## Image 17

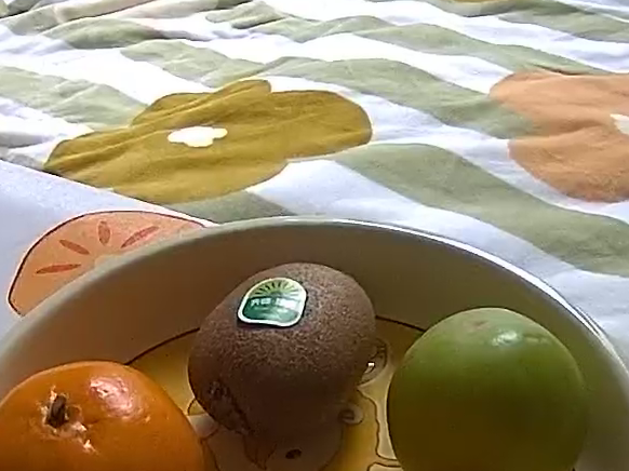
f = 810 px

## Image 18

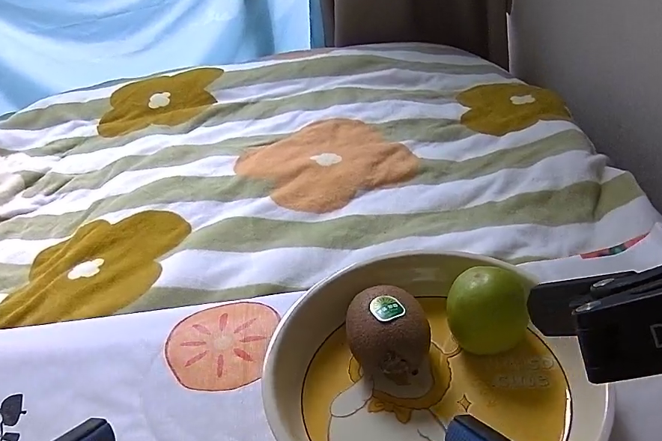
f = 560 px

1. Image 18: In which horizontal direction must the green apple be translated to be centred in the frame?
left
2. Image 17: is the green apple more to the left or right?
right
